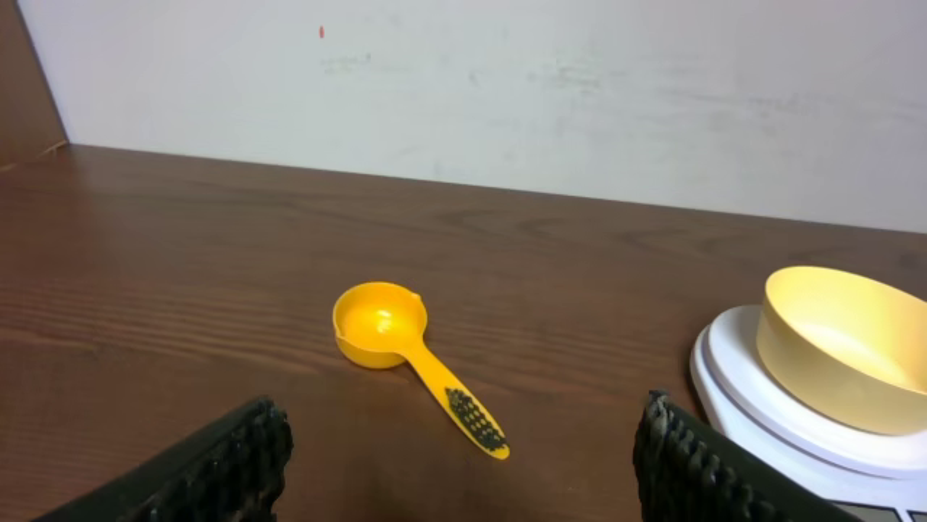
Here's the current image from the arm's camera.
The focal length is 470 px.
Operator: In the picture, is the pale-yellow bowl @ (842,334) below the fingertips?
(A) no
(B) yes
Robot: A
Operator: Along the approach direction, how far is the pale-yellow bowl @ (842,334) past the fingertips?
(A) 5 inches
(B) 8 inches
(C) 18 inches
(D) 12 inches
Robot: B
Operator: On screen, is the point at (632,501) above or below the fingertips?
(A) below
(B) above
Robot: A
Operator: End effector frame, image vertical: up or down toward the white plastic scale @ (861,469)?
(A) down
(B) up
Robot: A
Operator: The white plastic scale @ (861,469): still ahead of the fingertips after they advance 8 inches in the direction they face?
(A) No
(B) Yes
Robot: A
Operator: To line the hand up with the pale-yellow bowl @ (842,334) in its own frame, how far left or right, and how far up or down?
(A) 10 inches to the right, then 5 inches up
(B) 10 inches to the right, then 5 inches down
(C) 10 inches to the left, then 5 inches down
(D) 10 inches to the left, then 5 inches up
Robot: B
